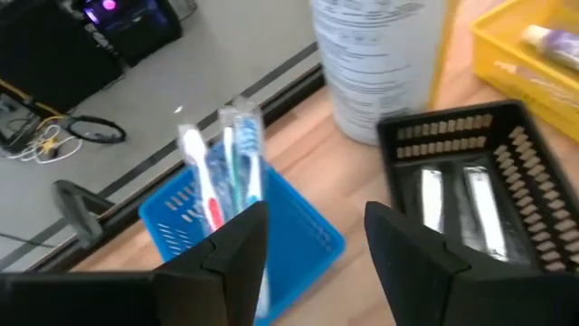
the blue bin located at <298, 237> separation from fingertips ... 158 millimetres.
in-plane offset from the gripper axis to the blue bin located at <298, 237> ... Left 4 millimetres, down 94 millimetres.
